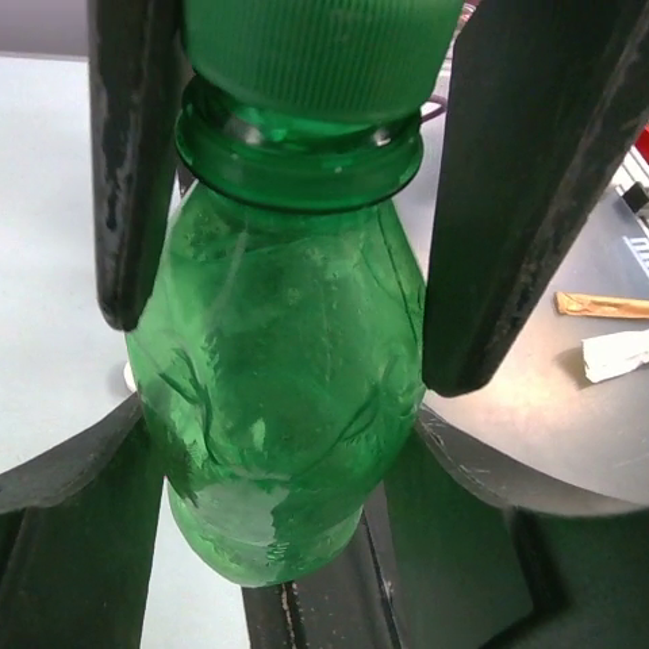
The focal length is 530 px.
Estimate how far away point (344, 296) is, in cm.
8.0
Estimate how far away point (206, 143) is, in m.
0.069
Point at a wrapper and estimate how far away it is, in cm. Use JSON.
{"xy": [637, 306], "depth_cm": 53.3}
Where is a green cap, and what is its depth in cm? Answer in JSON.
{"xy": [313, 56], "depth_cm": 5.4}
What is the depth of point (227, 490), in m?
0.099
